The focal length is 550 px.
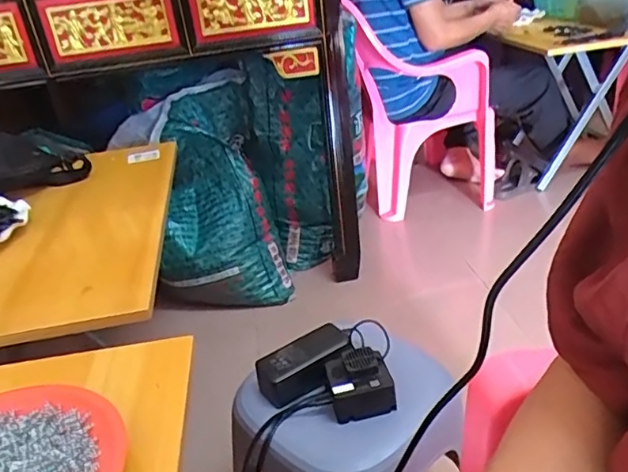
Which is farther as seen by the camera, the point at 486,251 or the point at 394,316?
the point at 486,251

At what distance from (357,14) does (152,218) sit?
2.563ft

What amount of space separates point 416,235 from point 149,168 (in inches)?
39.33

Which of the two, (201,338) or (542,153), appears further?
(542,153)

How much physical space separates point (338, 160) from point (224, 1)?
43.7 centimetres

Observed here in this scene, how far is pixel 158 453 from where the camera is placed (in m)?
0.414

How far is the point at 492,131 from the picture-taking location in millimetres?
1698

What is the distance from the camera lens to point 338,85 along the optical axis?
1269 millimetres

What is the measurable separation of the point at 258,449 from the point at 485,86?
129.9 cm

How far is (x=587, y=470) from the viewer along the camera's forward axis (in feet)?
0.921

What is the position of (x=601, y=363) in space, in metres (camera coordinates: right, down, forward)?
(0.152, 0.067, 0.290)

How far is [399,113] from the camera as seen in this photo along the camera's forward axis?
5.431 feet

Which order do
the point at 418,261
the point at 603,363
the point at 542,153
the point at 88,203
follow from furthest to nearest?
1. the point at 542,153
2. the point at 418,261
3. the point at 88,203
4. the point at 603,363

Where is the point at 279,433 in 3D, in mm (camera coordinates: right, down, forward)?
(-43, 246, 683)

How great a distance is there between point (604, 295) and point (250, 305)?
1223 mm

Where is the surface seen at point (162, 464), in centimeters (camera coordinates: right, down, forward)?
(-11.2, 16.9, 40.6)

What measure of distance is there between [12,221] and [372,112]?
3.619ft

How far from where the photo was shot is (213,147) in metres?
1.431

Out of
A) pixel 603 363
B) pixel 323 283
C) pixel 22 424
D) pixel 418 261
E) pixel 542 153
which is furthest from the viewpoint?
pixel 542 153

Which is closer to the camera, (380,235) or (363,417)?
(363,417)

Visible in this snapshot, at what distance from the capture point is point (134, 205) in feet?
3.488

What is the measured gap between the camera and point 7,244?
755 mm

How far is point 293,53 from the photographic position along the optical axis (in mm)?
1187
